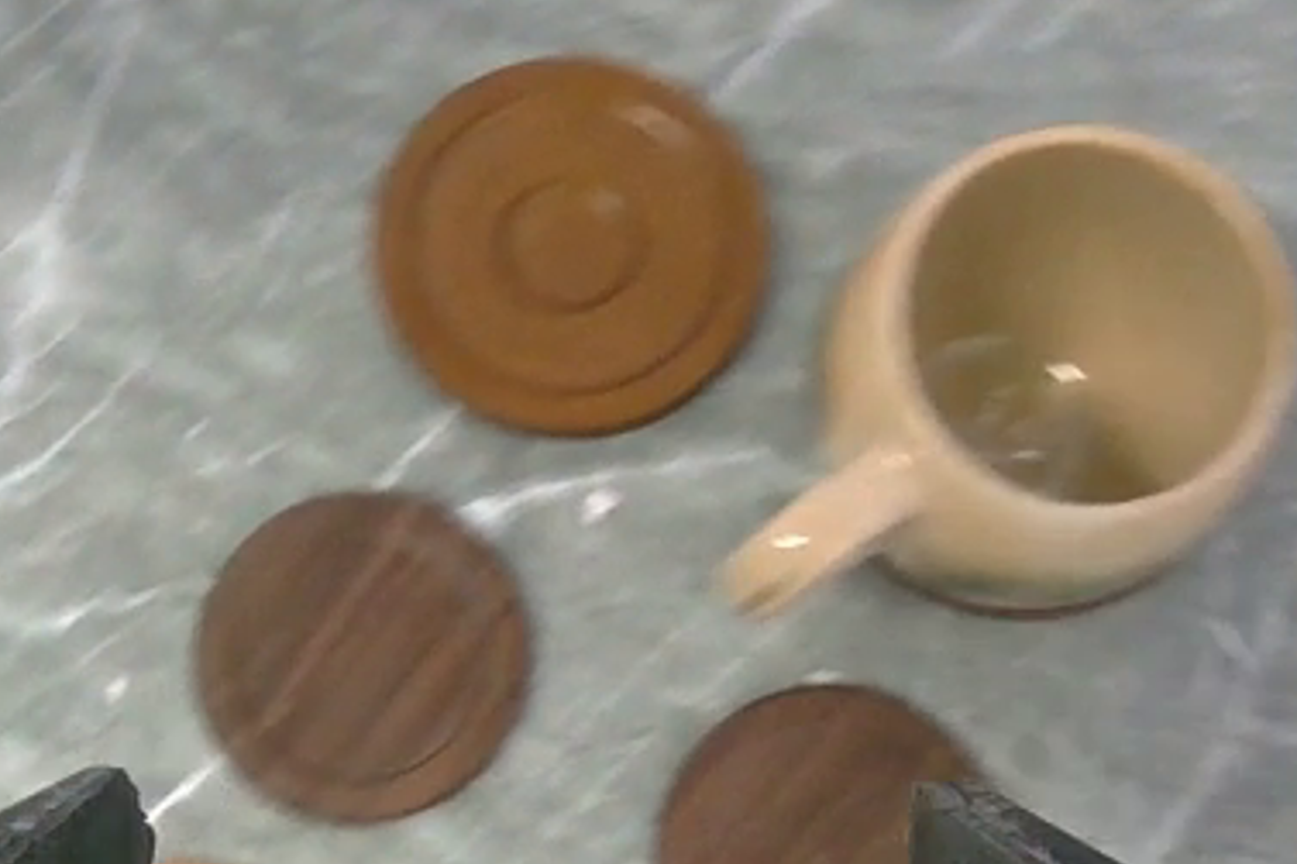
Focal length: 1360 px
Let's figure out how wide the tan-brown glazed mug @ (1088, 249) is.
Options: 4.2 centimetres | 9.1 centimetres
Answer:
9.1 centimetres
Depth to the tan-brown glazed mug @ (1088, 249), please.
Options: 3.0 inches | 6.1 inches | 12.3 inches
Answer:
12.3 inches
